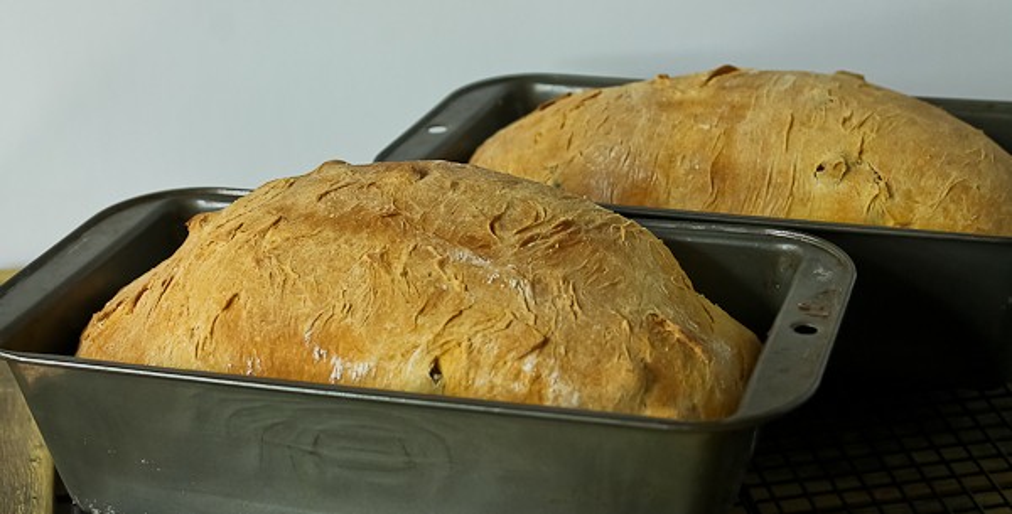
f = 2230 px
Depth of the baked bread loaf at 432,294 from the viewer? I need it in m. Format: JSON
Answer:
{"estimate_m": 0.712}
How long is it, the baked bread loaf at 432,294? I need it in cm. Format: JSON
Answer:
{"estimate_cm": 20.5}
